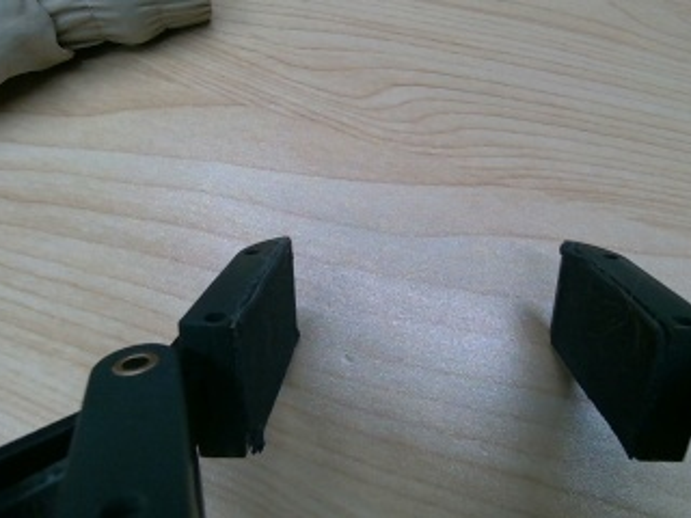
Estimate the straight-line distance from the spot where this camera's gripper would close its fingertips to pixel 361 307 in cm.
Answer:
2.0

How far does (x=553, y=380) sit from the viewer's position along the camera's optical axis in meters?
0.11

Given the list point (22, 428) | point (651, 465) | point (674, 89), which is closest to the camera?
point (651, 465)

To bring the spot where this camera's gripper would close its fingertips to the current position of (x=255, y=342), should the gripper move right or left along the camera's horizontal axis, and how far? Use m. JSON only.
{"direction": "left", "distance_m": 0.033}

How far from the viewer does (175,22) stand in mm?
171

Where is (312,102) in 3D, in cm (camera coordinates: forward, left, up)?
(15.4, 1.0, 5.1)

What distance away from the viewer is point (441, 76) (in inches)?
5.91

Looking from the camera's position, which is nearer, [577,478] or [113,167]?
[577,478]

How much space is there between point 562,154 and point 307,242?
80mm

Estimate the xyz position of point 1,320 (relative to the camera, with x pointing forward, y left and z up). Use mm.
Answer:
(133, 91, -16)

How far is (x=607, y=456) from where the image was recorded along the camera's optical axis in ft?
0.33

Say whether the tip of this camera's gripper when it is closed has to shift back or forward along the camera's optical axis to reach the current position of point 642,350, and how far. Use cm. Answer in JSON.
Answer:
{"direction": "back", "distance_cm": 4.4}

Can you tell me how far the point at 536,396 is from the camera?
4.29 inches

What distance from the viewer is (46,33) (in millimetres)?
162

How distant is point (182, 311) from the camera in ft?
0.42

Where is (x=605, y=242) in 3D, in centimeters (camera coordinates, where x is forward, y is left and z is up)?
(12.3, -7.1, 0.4)

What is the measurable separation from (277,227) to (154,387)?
3.05 inches

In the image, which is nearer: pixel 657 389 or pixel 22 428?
pixel 657 389

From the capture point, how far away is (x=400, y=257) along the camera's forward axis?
127mm

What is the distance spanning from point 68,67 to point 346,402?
15.4cm

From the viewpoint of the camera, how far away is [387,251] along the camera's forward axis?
12.9 centimetres

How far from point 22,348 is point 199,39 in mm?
114

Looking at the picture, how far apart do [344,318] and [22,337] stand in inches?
3.33

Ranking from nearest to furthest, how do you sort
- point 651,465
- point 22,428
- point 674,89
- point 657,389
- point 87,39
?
1. point 657,389
2. point 651,465
3. point 22,428
4. point 674,89
5. point 87,39

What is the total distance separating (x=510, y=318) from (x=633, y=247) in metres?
0.04

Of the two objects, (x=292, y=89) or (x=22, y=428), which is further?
(x=292, y=89)

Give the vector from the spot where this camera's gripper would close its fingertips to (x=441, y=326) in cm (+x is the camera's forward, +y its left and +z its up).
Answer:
(0.7, -0.6, -1.1)
